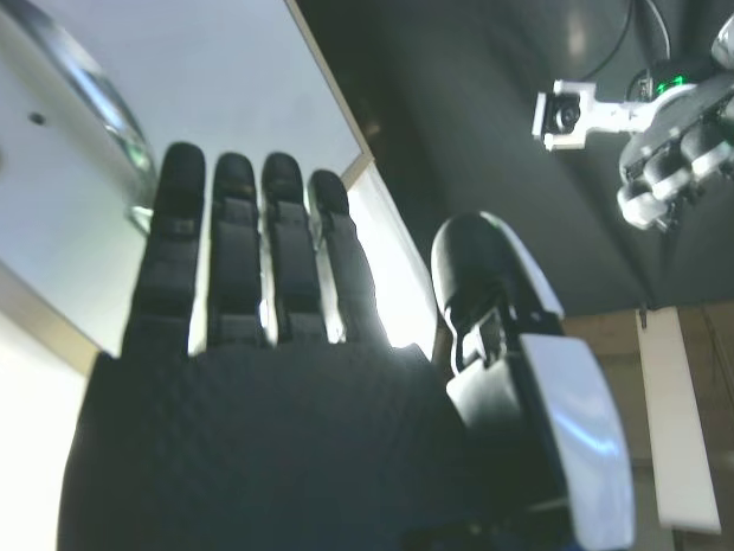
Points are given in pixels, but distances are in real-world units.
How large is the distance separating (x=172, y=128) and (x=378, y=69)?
2.328ft

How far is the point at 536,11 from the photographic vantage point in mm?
689

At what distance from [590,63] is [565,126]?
513mm

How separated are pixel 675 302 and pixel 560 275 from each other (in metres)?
0.318

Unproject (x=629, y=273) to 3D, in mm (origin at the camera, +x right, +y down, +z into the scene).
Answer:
(675, -7, 948)

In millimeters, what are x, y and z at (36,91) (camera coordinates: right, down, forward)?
(-138, -77, 154)

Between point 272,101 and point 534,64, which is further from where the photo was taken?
point 534,64

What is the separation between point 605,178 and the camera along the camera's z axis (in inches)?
32.60

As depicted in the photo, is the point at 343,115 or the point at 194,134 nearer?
the point at 194,134

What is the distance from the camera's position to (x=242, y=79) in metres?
0.256

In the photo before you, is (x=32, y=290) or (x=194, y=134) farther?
(x=194, y=134)

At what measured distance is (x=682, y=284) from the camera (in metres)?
0.934

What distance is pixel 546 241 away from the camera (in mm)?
950

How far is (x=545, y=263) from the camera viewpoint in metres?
0.990

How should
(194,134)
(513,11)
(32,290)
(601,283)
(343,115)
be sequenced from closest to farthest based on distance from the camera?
1. (32,290)
2. (194,134)
3. (343,115)
4. (513,11)
5. (601,283)

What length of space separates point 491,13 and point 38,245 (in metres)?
0.818

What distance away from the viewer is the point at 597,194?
85.4 cm

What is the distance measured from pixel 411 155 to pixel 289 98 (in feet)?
2.144

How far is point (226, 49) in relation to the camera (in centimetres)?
24.9

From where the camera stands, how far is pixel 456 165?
2.931 ft

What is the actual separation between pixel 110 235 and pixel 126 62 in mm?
93

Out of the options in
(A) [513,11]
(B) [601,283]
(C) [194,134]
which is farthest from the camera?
(B) [601,283]

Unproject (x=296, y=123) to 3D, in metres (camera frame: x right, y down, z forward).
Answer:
(-0.054, -0.115, 0.294)
